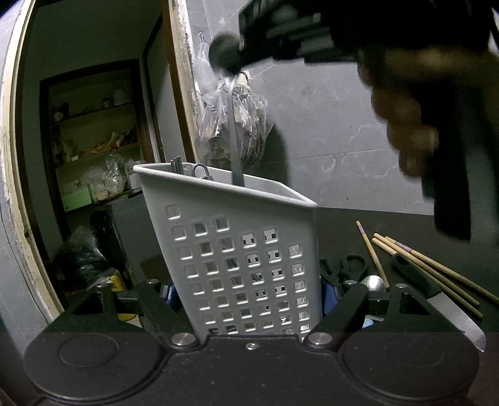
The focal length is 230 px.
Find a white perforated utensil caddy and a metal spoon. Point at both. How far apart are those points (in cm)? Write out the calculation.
White perforated utensil caddy: at (239, 250), depth ≈ 10.2 cm
Metal spoon: at (375, 284), depth ≈ 22.0 cm
Offset across the image ≈ 14.8 cm
Depth offset = 22.0 - 10.2 = 11.8 cm
Straight-line distance = √(offset across the image² + depth offset²) = √(14.8² + 11.8²) = 18.9 cm
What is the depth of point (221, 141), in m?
0.546
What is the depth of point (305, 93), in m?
0.559
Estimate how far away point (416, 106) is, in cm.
8.9
